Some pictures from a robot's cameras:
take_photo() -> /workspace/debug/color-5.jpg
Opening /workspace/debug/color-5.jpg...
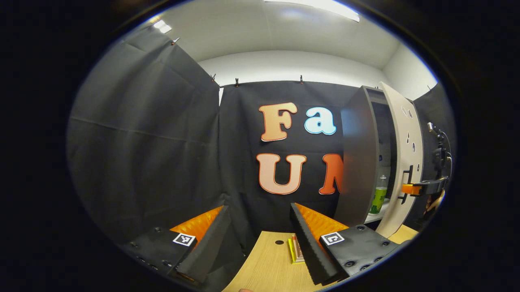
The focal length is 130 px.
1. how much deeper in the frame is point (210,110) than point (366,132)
0.484 meters.
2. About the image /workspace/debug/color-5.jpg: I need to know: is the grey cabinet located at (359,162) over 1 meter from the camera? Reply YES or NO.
NO.
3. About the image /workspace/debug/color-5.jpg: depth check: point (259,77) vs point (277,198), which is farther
Point (259,77).
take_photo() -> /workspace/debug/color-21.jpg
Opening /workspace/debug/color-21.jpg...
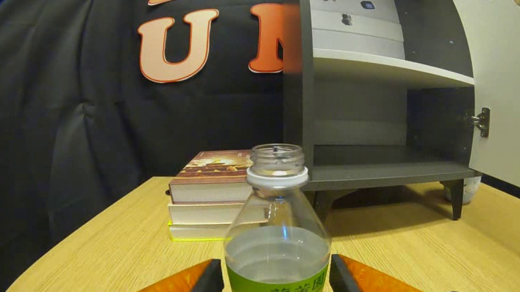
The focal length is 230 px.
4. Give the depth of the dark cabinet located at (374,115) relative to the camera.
0.544 meters.
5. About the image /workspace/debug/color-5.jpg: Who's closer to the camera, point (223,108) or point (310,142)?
Point (310,142).
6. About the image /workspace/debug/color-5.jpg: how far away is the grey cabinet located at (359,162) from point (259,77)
1.234 meters.
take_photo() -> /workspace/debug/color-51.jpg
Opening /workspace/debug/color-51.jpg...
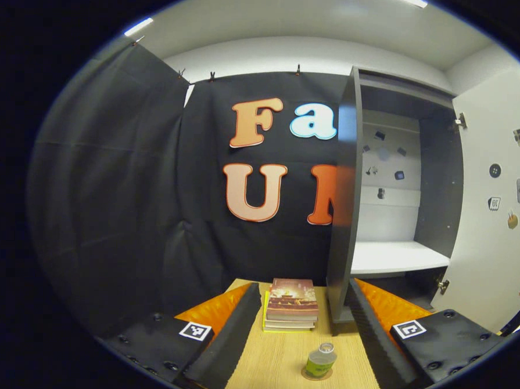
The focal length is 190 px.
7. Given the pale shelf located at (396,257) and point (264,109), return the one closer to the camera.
The pale shelf located at (396,257).
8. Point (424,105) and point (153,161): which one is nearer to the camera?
Point (424,105).
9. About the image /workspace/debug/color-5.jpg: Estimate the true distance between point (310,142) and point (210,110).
0.756 meters.
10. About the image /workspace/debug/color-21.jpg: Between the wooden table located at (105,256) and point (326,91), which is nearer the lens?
The wooden table located at (105,256).
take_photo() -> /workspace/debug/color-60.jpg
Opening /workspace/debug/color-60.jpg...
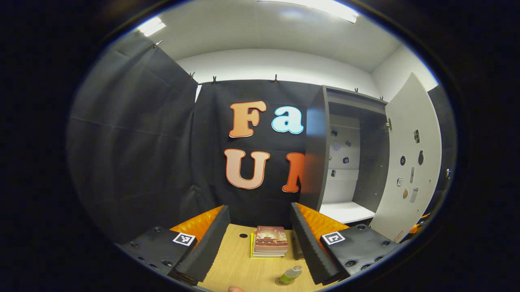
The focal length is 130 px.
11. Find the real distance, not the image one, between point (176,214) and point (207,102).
1.045 meters.
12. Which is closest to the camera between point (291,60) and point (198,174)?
Point (198,174).
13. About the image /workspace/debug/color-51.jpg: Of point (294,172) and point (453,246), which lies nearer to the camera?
Point (453,246).
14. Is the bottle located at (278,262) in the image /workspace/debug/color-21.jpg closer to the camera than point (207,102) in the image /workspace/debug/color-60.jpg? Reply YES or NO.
YES.
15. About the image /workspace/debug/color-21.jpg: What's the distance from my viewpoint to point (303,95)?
0.290 meters.
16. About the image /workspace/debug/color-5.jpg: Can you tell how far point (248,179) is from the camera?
0.921 meters.
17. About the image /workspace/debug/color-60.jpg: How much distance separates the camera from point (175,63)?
0.607 meters.
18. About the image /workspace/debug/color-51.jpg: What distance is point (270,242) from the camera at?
0.915 meters.
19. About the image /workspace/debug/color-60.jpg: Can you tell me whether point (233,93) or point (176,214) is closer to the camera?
Point (176,214).
